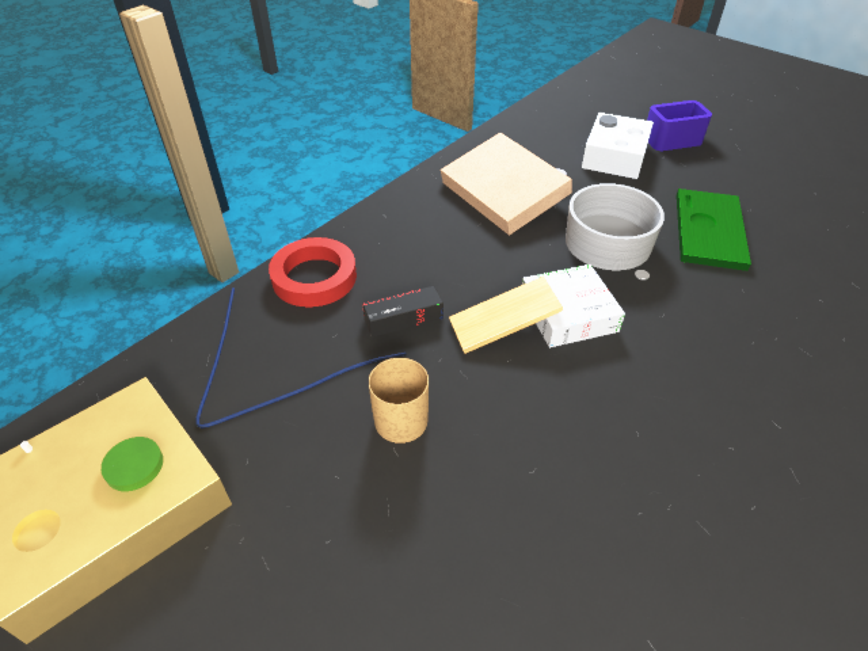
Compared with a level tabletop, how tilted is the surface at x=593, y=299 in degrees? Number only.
0
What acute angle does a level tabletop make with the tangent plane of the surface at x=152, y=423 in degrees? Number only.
0
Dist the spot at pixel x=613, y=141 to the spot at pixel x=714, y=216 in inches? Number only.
8
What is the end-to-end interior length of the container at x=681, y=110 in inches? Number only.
3
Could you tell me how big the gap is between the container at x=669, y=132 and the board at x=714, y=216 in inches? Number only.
5
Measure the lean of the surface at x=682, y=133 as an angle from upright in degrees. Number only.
0
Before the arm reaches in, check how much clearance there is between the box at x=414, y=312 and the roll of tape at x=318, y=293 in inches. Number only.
2
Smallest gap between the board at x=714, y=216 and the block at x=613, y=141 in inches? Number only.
3
